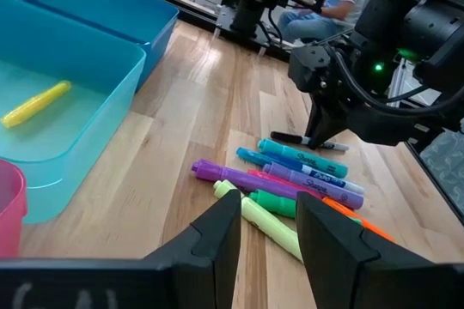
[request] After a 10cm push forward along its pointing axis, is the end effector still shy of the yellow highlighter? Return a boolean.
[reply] True
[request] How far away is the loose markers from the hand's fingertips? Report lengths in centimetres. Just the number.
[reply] 20.3
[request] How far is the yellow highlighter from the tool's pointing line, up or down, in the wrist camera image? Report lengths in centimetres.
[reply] up by 1.7
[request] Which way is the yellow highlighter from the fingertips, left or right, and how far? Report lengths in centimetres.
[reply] left by 20.1
